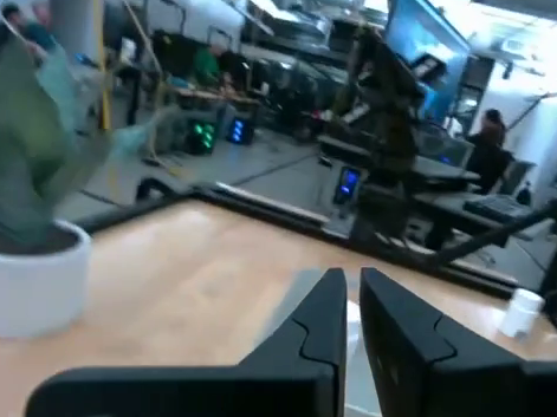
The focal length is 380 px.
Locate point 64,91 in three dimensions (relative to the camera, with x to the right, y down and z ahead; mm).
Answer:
(-178, -98, 338)

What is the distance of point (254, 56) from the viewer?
15.021 feet

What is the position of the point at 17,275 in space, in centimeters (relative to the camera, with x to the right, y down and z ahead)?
(-20.8, 5.4, 32.4)

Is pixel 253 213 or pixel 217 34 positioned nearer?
pixel 253 213

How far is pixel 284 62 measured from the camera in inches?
178.26

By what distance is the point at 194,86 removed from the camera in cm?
427.5

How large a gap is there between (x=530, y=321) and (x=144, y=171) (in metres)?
3.382

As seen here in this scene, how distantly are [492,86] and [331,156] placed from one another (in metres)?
3.294

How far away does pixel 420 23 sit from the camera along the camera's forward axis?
1232mm

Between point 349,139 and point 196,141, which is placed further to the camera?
point 196,141

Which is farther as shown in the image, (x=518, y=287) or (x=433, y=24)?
(x=433, y=24)

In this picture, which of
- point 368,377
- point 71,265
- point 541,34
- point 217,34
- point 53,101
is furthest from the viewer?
point 217,34

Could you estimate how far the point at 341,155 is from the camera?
1364 millimetres

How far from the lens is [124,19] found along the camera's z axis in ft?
12.997

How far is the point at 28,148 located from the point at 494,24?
14.555ft

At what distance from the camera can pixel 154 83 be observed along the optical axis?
4.100m

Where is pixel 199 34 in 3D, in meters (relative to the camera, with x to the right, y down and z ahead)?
(-0.850, -1.889, 4.262)

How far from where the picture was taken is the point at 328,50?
441.2 cm

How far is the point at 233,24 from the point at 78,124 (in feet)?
14.739

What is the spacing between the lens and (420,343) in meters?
0.061

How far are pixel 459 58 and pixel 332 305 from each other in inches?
72.42

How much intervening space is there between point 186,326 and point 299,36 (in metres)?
4.563

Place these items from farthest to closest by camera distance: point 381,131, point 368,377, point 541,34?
point 541,34, point 381,131, point 368,377
